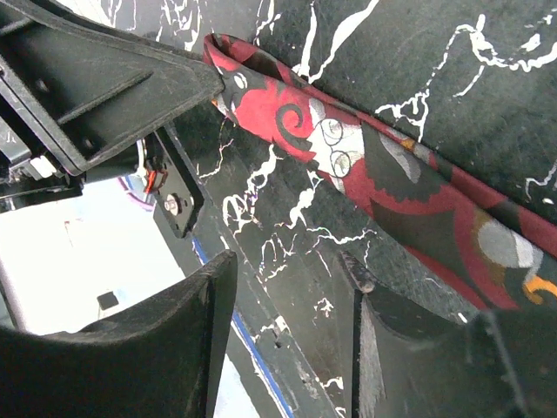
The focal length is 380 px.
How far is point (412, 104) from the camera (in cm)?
14.6
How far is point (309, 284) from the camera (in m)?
0.228
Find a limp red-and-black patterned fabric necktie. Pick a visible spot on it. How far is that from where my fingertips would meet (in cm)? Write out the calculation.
Where the fingertips would meet: pixel (282, 257), depth ≈ 14.9 cm
Limp red-and-black patterned fabric necktie: pixel (493, 248), depth ≈ 12.5 cm
Ahead = object depth - fingertip depth = 12.5 - 14.9 = -2.4 cm
Right of the fingertips ≈ 7.1 cm
Down from the fingertips ≈ -0.6 cm
Distance = √(ahead² + right² + down²) = √((-2.4)² + 7.1² + (-0.6)²) = 7.5 cm
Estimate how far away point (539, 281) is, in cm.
11.7
